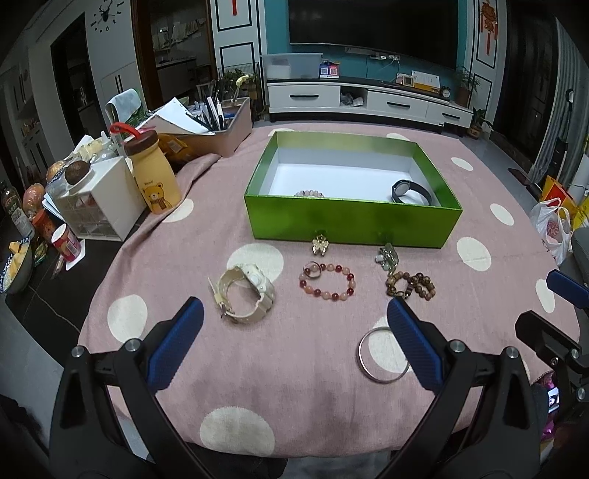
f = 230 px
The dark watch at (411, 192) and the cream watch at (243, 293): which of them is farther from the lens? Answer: The dark watch
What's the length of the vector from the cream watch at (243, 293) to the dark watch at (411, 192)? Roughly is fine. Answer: Roughly 13 in
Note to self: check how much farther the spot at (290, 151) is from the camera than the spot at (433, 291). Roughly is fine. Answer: Roughly 7 in
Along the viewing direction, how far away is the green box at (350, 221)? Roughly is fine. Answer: Roughly 10 in
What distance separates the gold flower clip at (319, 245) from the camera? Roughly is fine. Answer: Roughly 11 in
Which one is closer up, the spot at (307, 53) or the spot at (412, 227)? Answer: The spot at (412, 227)
